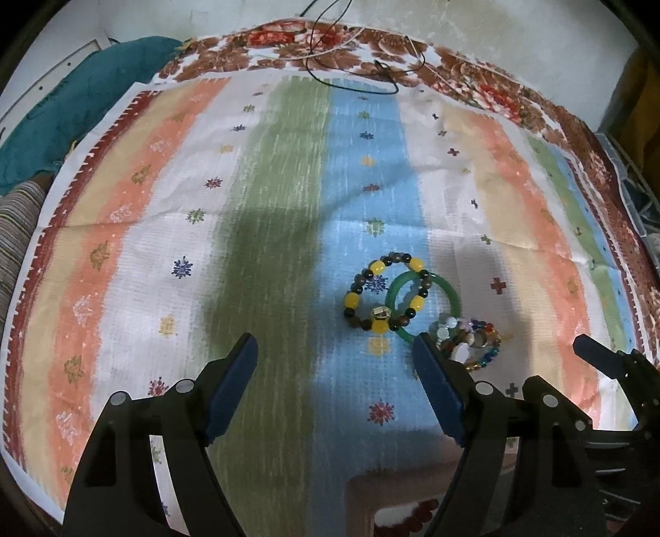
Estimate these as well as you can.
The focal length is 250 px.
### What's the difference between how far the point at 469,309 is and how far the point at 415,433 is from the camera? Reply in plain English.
Estimated 5.4 cm.

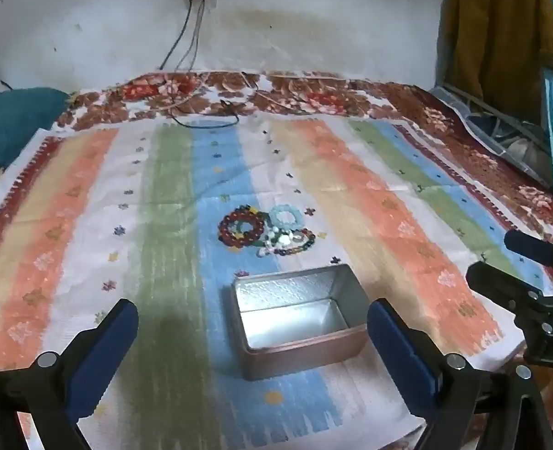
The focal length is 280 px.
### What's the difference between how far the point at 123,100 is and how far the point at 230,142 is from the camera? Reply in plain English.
Estimated 13.8 cm.

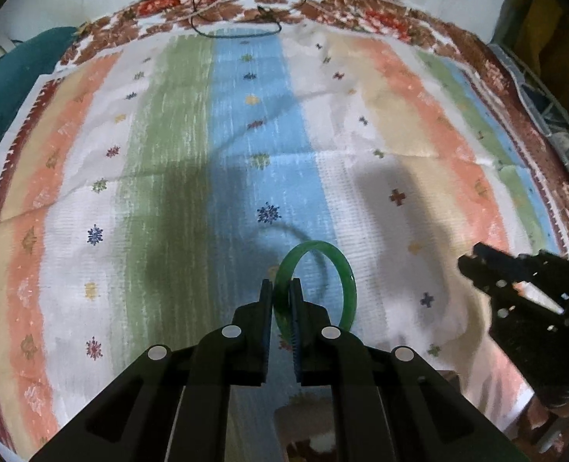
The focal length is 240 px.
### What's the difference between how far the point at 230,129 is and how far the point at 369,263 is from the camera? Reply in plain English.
Estimated 4.4 cm.

